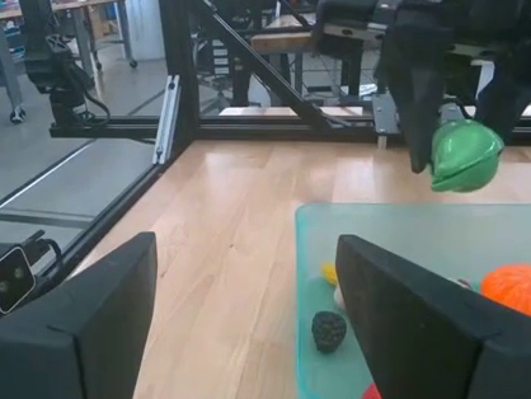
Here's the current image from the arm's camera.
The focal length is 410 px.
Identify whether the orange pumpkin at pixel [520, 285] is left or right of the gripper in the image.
right
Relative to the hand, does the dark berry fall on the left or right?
right
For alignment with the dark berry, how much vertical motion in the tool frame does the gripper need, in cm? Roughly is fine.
down 13
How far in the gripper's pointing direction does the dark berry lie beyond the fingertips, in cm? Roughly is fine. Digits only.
14
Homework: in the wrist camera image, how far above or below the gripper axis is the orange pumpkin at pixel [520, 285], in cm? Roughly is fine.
down 10
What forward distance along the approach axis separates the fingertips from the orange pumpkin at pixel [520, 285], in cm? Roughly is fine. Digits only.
14
